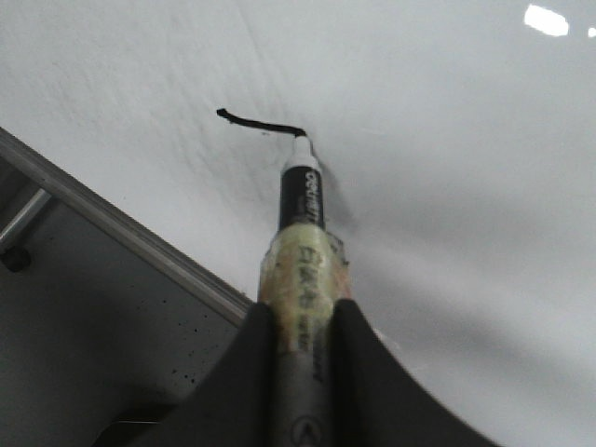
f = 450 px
Say whether pixel (x=551, y=193) is located less than 30 cm from the camera that shot this. yes
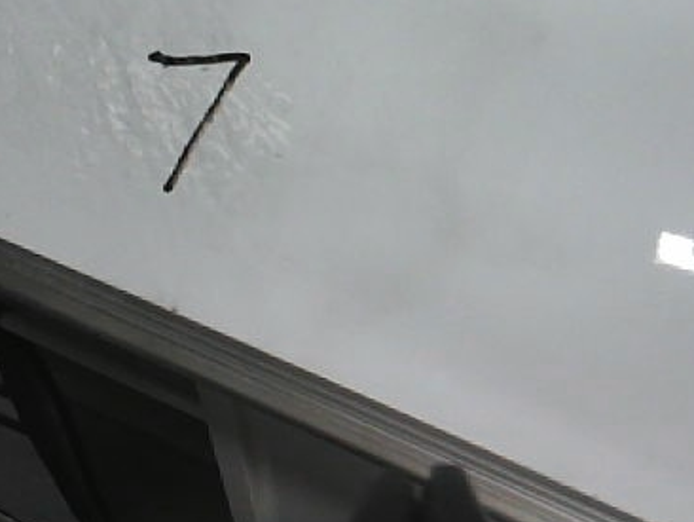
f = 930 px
Say whether pixel (x=402, y=149) is located less than 73 cm from the camera that shot this. yes
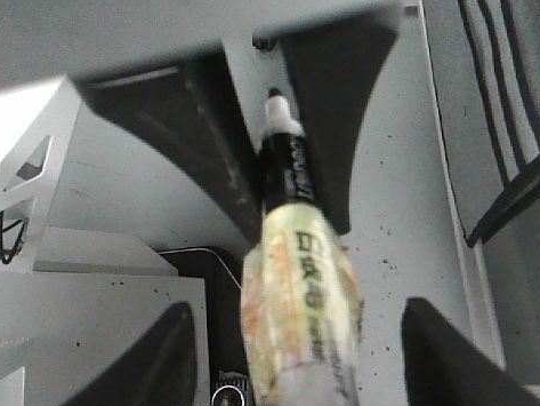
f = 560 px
Say whether pixel (x=9, y=86) is located less than 21 cm from the camera that shot this. yes
